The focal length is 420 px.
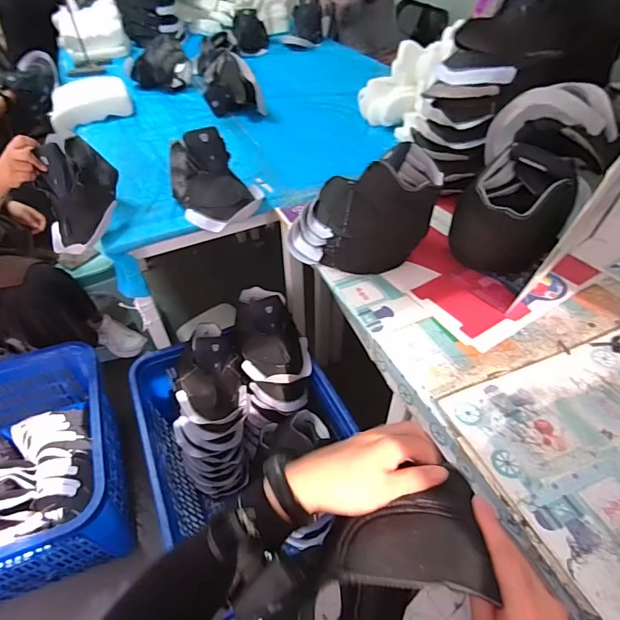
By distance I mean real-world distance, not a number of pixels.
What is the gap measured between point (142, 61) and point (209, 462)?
148.4cm

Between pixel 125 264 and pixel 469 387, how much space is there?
0.809m

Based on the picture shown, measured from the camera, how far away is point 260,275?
231.3 cm

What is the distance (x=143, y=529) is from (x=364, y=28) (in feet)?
8.175

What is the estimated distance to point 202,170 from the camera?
101.0 centimetres

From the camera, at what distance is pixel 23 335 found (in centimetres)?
116.1

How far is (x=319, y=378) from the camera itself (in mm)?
1160

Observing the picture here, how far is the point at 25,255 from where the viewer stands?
53.23 inches

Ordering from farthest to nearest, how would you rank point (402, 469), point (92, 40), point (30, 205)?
point (92, 40) → point (30, 205) → point (402, 469)

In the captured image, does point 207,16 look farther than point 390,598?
Yes

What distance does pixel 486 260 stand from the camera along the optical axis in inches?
34.12

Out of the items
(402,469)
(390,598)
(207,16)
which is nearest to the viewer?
(402,469)

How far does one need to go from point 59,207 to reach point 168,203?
25.0 cm

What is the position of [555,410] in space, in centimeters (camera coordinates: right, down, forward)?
(36.0, 15.2, 62.8)

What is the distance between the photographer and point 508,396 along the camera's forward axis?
0.641 meters

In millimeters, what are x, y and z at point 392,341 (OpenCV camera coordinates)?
(142, 59, 741)

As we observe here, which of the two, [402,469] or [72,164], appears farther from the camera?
[72,164]

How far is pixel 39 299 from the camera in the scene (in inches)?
43.64

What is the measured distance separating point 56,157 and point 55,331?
1.696 ft

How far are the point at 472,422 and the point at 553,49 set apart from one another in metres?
0.794

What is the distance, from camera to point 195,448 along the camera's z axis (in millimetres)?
1162

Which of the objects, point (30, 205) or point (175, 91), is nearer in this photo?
point (30, 205)

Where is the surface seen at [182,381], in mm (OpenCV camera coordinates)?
(-356, 202, 1119)
